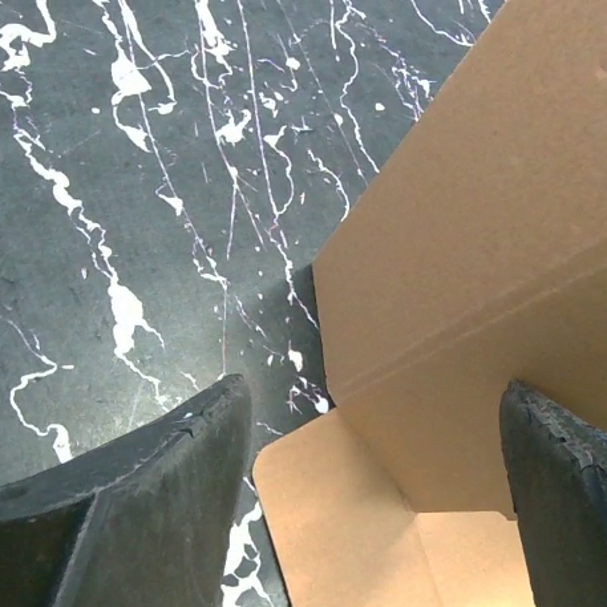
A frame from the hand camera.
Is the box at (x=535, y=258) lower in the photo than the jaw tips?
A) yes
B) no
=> B
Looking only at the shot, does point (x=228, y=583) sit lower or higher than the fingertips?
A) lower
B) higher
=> A
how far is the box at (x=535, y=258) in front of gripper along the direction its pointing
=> 0.009 m
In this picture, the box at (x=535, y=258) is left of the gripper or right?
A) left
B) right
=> B
